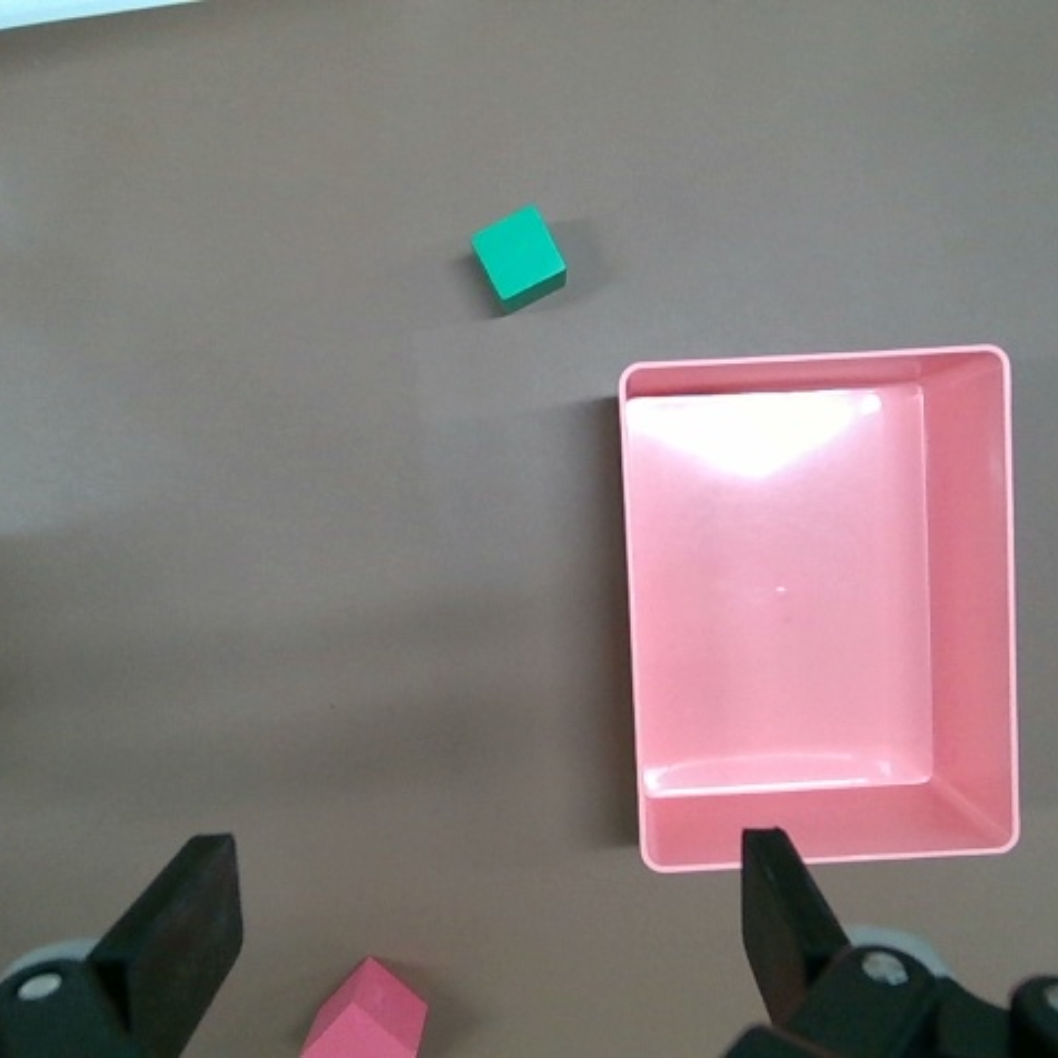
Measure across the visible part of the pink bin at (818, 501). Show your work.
Real span ≈ 25.2 cm
Edge pixels: (632, 617), (1013, 599)
Span in the image = sqrt((1013 - 632)^2 + (617 - 599)^2) = 381 px
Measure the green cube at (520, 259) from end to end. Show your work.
Real span ≈ 5.6 cm
Edge pixels: (501, 219), (539, 296)
Span in the image = sqrt((539 - 501)^2 + (296 - 219)^2) = 86 px
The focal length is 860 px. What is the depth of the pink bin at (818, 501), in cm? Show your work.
Depth = focal length * real span / span in the image = 860 * 25.2 / 381 = 56.9 cm
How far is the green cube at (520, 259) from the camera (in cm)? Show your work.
Depth = focal length * real span / span in the image = 860 * 5.6 / 86 = 56.0 cm
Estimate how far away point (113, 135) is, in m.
0.61
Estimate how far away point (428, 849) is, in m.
0.65
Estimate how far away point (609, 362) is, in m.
0.62
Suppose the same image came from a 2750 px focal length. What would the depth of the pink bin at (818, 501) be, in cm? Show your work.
Depth = focal length * real span / span in the image = 2750 * 25.2 / 381 = 181.9 cm
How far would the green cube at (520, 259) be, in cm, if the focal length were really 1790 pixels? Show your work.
Depth = focal length * real span / span in the image = 1790 * 5.6 / 86 = 116.6 cm
